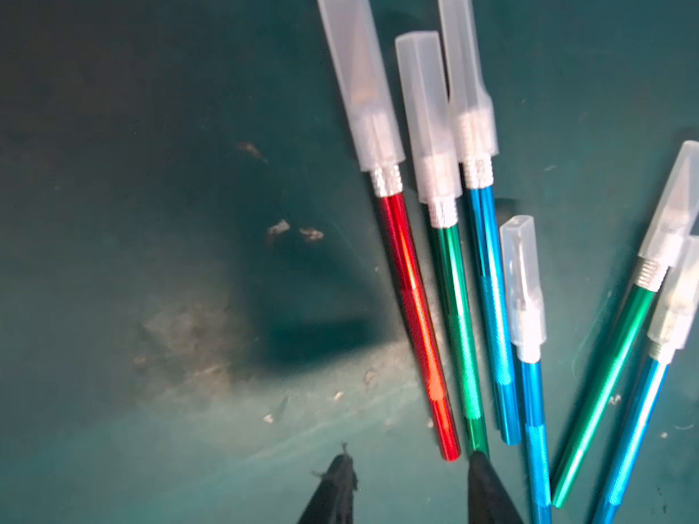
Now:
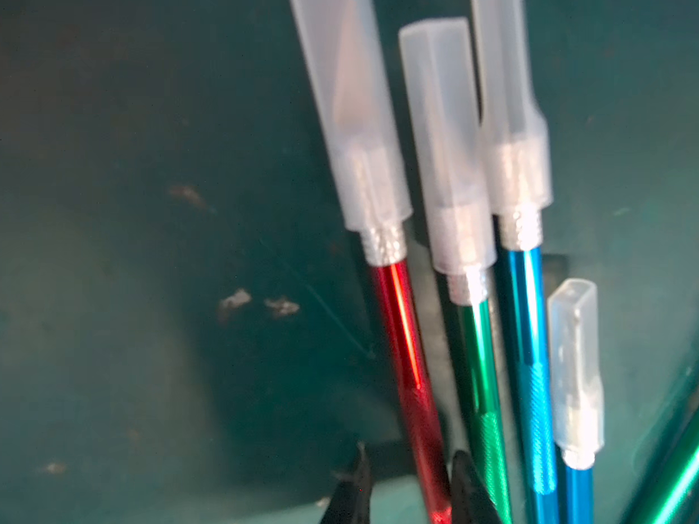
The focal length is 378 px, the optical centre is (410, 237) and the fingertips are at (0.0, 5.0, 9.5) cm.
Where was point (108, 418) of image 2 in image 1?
[181, 320]
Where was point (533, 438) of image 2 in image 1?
[494, 337]
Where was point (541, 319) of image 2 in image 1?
[496, 241]
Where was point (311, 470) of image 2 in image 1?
[331, 363]
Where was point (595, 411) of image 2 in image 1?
[537, 311]
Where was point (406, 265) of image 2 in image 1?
[402, 196]
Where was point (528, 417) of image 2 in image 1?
[490, 320]
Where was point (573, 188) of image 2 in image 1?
[517, 152]
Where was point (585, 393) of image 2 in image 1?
[529, 297]
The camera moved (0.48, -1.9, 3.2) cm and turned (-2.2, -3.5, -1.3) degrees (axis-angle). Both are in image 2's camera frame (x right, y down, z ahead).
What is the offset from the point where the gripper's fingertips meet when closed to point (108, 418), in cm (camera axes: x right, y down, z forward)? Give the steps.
In image 1: (181, 320)
Lens distortion: small
Without the rotation = (181, 320) rotated by (2.2, 3.5, 1.3) degrees = (211, 298)
Parallax in y = 298 - 418 = -120 px
Pixels from centre = 298 - 237 = 61 px
Depth = (focal length × move down - pixels from centre × move ahead) / parallax = (378 × (-1.9) - 61 × 3.2) / (-120) = (-718.2 - 195.2) / (-120) = -913.4 / (-120) = 7.6 cm
Right of the camera ≈ -6.1 cm
Down from the camera ≈ 3.4 cm
Offset = (right, down, depth) - fingertips = (-6.1, 3.4, 7.6) - (0.0, 5.0, 9.5) = (-6.1, -1.6, -1.9) cm
Between the fingers? no
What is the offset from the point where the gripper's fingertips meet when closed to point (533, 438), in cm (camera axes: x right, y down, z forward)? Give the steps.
In image 1: (494, 337)
Lens distortion: small
Without the rotation = (494, 337) rotated by (2.2, 3.5, 1.3) degrees = (516, 325)
Parallax in y = 325 - 438 = -113 px
Pixels from centre = 325 - 237 = 88 px
Depth = (focal length × move down - pixels from centre × move ahead) / parallax = (378 × (-1.9) - 88 × 3.2) / (-113) = (-718.2 - 281.6) / (-113) = -999.8 / (-113) = 8.8 cm
Right of the camera ≈ 2.9 cm
Down from the camera ≈ 4.4 cm
Offset = (right, down, depth) - fingertips = (2.9, 4.4, 8.8) - (0.0, 5.0, 9.5) = (2.9, -0.6, -0.7) cm
Between the fingers? maybe
